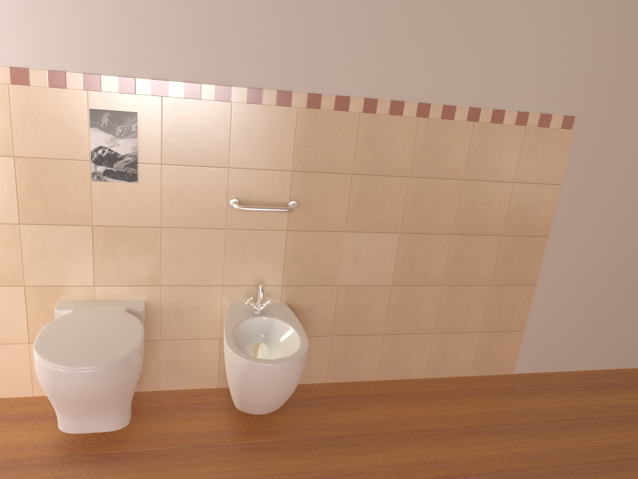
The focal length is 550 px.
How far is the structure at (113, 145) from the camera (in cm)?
214.7
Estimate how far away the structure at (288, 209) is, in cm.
233.1
